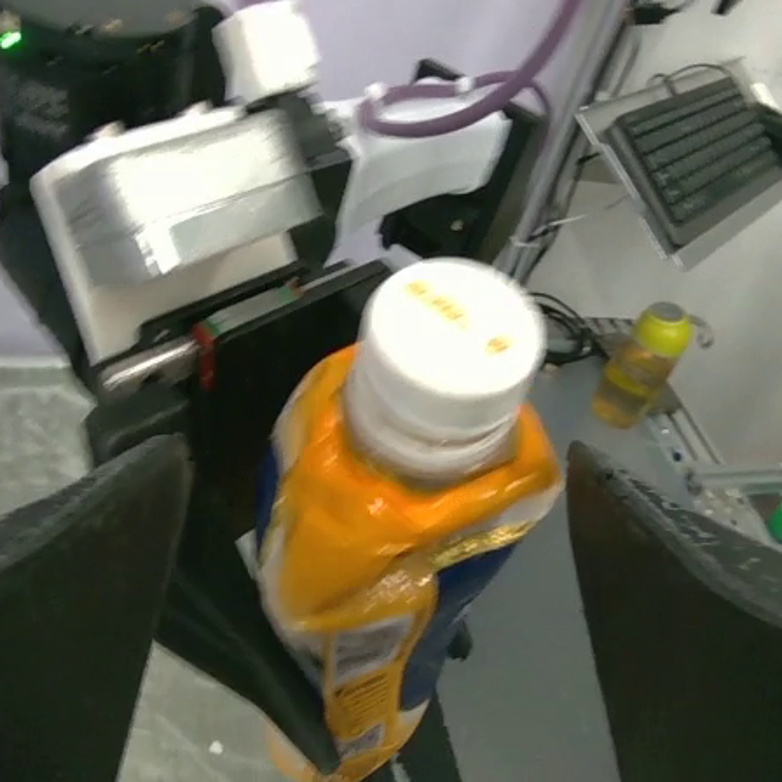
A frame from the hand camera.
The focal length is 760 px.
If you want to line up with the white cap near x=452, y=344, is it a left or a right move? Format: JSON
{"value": "right"}
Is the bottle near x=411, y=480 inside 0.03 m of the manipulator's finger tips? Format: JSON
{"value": true}
